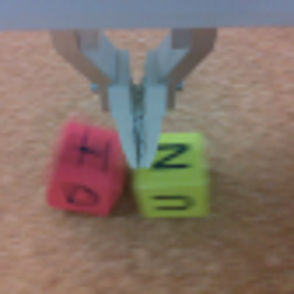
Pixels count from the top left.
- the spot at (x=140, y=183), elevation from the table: 3.3 centimeters
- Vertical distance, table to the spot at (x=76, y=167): 3.9 centimeters
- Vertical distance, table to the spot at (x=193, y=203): 1.6 centimeters
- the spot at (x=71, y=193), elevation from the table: 2.5 centimeters
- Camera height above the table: 19.1 centimeters
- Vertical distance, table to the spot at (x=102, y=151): 3.9 centimeters
